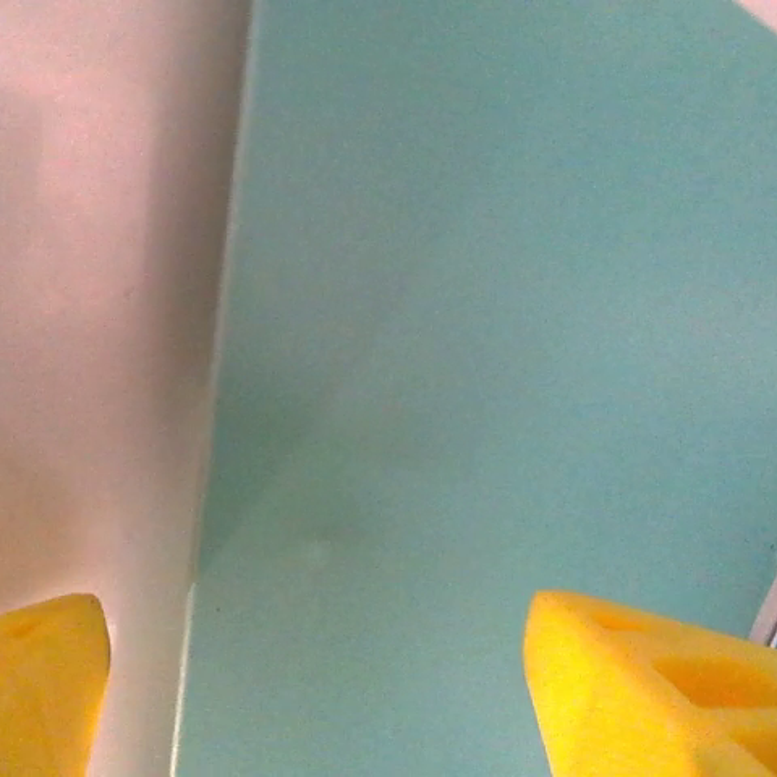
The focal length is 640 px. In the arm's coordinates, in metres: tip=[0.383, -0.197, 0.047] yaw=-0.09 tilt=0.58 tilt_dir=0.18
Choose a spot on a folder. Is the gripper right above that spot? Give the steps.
Folder: pixel (481, 373)
Spot straight below the gripper: (237, 545)
Offset right in the picture ≈ 0.056 m
Offset up in the picture ≈ 0.024 m
Picture right, in the arm's axes = (cos(yaw), sin(yaw)) = (cos(-0.09), sin(-0.09)) = (0.996, -0.090)
Picture up, in the arm's axes = (-sin(yaw), cos(yaw)) = (0.090, 0.996)
Move = offset right × picture right + offset up × picture up = 0.056 × (0.996, -0.090) + 0.024 × (0.090, 0.996) = (0.058, 0.019) m
Target = tip + move = (0.383, -0.197) + (0.058, 0.019) = (0.441, -0.178) m
Length of the move = √(0.058² + 0.019²) = 0.061 m
Lined up (within 0.02 m)? 0.061 ≥ 0.02, so no
